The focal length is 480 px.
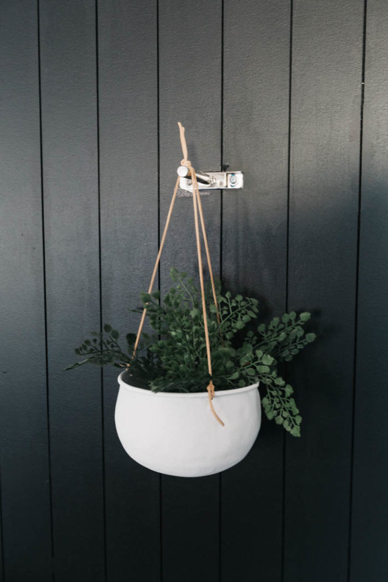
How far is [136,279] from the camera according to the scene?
1187 millimetres

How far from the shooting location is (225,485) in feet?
3.85

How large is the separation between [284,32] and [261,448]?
96cm

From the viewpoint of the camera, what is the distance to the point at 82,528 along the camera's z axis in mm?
1266

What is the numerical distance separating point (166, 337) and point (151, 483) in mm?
400

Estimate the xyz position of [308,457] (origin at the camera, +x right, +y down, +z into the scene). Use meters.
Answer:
(0.27, 0.39, 1.13)

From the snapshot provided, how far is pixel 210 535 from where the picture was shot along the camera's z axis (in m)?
1.19

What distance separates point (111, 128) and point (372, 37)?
0.63 m

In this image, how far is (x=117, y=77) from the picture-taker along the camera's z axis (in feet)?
3.83

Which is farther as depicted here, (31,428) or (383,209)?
(31,428)

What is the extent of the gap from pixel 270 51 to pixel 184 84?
8.2 inches

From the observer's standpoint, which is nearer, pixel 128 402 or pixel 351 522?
pixel 128 402

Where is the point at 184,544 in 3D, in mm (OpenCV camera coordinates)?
(-24, 639, 1204)

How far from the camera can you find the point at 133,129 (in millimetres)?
1163

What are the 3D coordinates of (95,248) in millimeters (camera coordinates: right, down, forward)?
(-249, -108, 1206)

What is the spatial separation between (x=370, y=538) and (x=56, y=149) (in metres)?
1.21

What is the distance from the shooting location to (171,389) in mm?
928

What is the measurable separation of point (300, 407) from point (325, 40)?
0.83m

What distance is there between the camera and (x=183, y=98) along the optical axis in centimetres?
113

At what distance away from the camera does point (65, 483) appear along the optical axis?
1.27 metres

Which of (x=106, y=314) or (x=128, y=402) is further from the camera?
(x=106, y=314)
